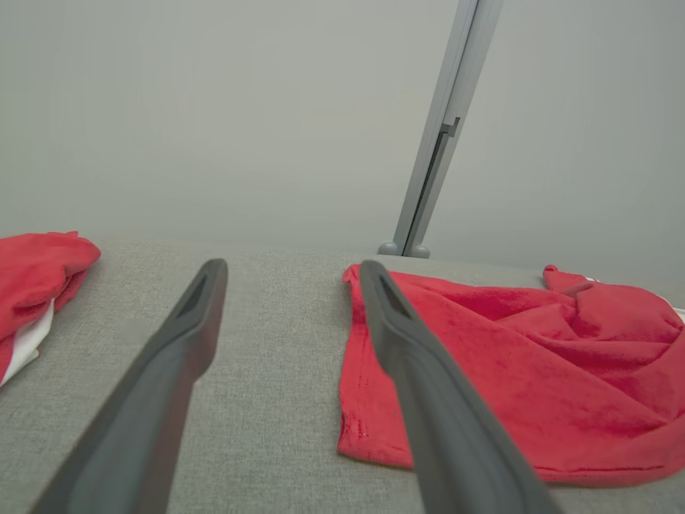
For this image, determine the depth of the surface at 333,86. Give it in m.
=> 0.592 m
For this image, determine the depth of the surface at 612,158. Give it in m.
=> 0.716 m
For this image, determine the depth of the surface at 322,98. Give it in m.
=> 0.600 m
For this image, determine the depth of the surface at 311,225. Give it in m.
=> 0.722 m
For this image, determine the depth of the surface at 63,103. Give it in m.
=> 0.546 m
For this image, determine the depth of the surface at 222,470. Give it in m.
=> 0.177 m
